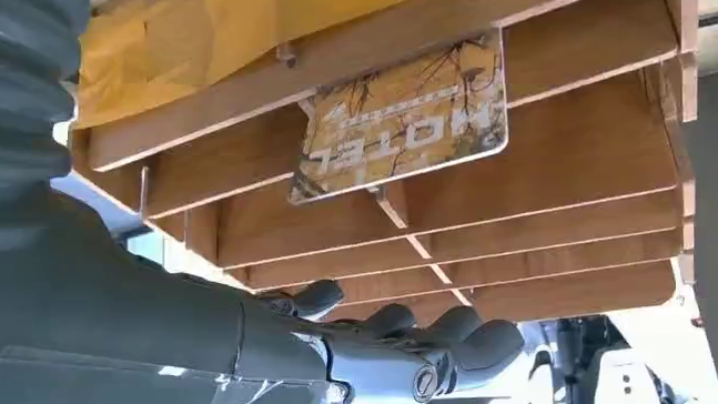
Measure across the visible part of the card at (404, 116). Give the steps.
True size ≈ 5.3 cm
Edge pixels: (303, 144), (505, 89)
Apparent size = √((505 - 303)² + (144 - 89)²) = 209 px
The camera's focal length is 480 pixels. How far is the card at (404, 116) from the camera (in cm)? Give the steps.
Distance from the camera = focal length · true size / apparent size = 480 · 5.3 / 209 = 12.2 cm
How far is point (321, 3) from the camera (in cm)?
14.3
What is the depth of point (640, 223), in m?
0.180
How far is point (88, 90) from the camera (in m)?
0.180
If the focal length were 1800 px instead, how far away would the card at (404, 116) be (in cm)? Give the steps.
Distance from the camera = focal length · true size / apparent size = 1800 · 5.3 / 209 = 45.6 cm
